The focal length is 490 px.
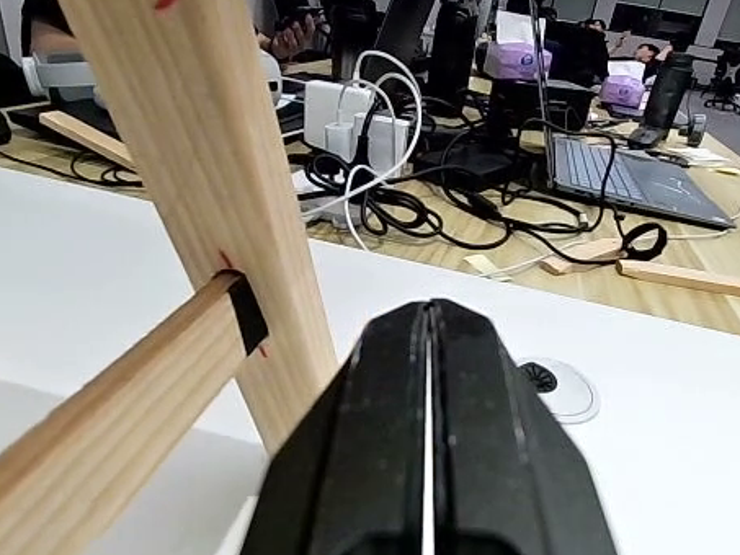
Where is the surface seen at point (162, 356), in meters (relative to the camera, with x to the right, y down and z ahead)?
(-0.046, 0.018, 0.118)

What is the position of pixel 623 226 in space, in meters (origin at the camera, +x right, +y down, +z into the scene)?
(0.302, -0.062, 0.561)

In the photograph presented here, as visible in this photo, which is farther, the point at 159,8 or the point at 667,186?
the point at 667,186

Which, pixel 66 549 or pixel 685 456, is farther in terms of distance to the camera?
pixel 685 456

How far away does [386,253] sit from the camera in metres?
0.447

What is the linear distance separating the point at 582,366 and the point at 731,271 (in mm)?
303

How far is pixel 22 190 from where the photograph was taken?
46.9cm

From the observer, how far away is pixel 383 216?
0.471 meters

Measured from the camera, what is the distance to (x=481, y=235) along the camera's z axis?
1.650 feet

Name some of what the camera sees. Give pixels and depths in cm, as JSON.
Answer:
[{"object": "crossbar", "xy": [87, 449], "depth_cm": 9.9}]

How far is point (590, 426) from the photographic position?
0.268 metres

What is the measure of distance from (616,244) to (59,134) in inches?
24.75

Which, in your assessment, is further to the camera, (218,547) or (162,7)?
(218,547)

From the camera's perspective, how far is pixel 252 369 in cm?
17.1

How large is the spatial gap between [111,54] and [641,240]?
54.3 centimetres

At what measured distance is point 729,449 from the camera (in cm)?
25.9

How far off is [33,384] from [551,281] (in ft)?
1.222

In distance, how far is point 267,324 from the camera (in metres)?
0.153
